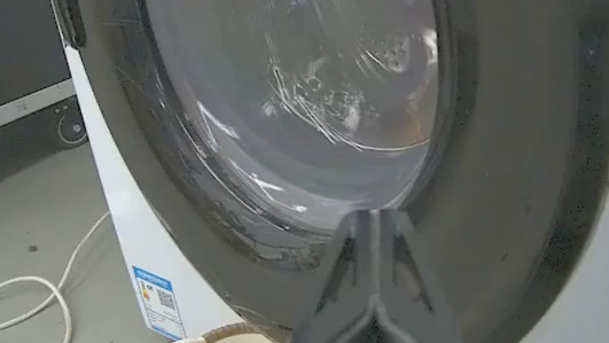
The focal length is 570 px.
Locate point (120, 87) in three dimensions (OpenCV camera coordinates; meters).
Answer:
(-0.165, -0.075, 0.535)

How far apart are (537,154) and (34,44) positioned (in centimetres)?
124.1

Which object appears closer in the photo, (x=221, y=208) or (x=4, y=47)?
(x=221, y=208)

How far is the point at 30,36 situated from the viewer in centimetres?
124.4

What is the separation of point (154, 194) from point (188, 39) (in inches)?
6.09

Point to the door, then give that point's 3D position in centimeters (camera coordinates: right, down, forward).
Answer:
[537, 73], at (9.8, -4.1, 23.2)

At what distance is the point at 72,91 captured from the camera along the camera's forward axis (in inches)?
53.24

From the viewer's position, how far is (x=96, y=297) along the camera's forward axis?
921 mm

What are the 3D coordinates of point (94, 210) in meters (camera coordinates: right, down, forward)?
(-0.414, 0.079, 1.164)

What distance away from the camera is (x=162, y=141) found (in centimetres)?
53.7

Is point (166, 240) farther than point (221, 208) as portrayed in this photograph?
Yes

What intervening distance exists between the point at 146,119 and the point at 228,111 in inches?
2.99

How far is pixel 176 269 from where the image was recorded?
679 millimetres

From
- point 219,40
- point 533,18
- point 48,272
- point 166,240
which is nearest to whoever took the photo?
point 533,18

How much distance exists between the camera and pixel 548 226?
9.83 inches

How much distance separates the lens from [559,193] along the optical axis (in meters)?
0.240

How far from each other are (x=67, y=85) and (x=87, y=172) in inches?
8.08

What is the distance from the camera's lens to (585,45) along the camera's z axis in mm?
211
